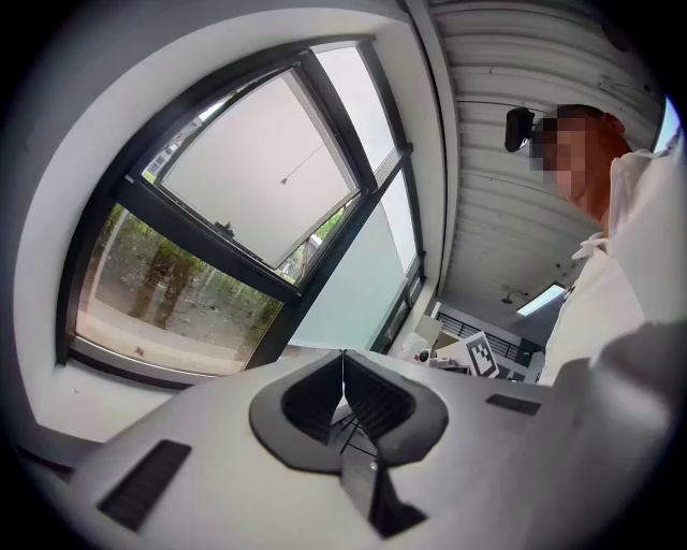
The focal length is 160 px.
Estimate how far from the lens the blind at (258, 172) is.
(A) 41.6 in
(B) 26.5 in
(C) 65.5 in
B
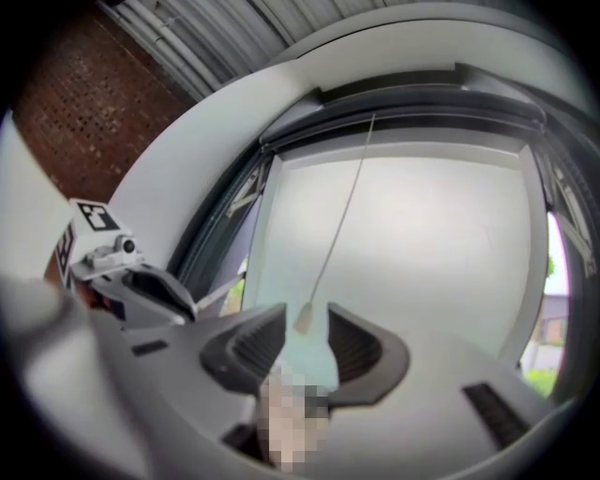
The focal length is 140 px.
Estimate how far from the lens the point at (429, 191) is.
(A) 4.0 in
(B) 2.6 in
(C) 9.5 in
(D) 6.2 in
C
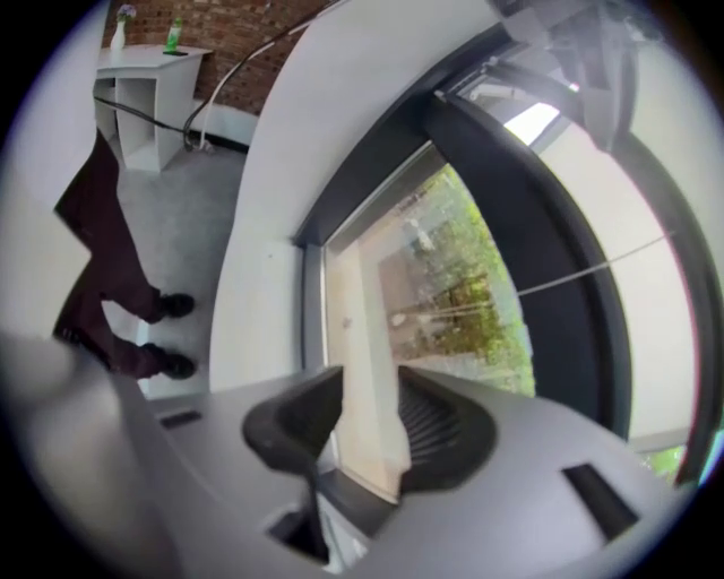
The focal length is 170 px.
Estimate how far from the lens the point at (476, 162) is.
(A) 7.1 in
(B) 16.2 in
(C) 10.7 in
A
